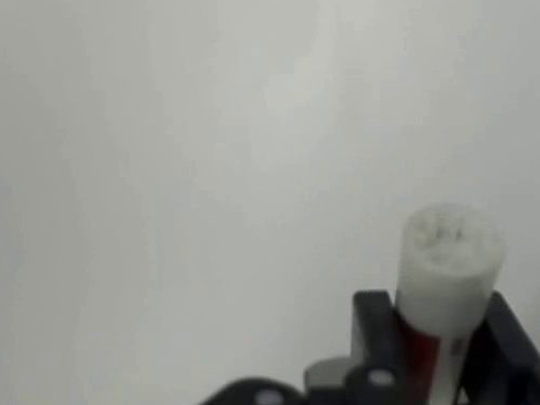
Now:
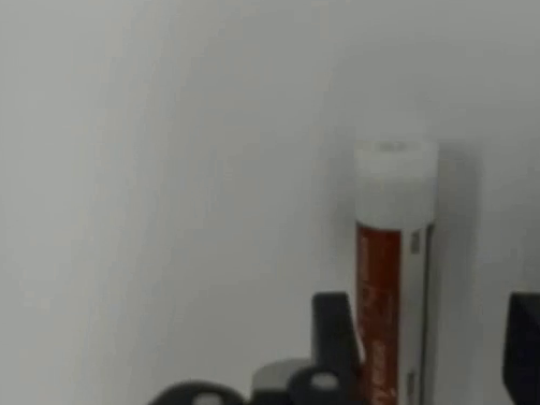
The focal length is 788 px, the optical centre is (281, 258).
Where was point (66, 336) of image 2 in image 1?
[119, 304]
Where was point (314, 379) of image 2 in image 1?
on the gripper
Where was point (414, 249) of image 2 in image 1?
moved
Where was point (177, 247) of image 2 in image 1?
[191, 262]
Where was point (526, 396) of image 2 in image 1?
on the gripper
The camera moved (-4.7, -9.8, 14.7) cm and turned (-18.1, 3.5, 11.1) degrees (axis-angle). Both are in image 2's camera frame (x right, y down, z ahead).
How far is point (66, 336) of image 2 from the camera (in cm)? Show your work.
In image 1: (119, 304)
Lens distortion: small
Without the rotation = (119, 304) rotated by (18.1, -3.5, -11.1) degrees = (51, 88)
Shift in y = 88 − 336 = -248 px
Pixels from centre = 88 − 258 = -170 px
Depth = (focal length × move down − pixels from centre × move ahead) ÷ shift = (788 × (-9.8) − (-170) × 14.7) ÷ (-248) = (-7722.4 − (-2499)) ÷ (-248) = -5223.4 ÷ (-248) = 21.1 cm
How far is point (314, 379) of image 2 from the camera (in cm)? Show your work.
In image 1: it moves with the camera, so can't triangulate
Depth ≈ 12.6 cm
